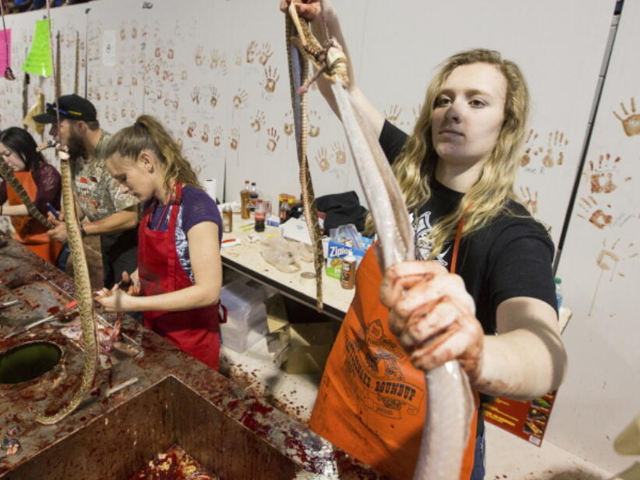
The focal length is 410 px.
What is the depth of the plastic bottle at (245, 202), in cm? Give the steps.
Opposite edges: (246, 180), (246, 219)
Physical span ≈ 34.7 cm
Span in the image = 219 - 180 = 39 px
Distance = focal length × physical span / span in the image = 410 × 34.7 / 39 = 364.8 cm
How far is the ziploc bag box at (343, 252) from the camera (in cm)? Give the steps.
Opposite edges: (325, 244), (370, 244)
Physical span ≈ 28.1 cm
Span in the image = 370 - 325 = 45 px
Distance = focal length × physical span / span in the image = 410 × 28.1 / 45 = 256.0 cm
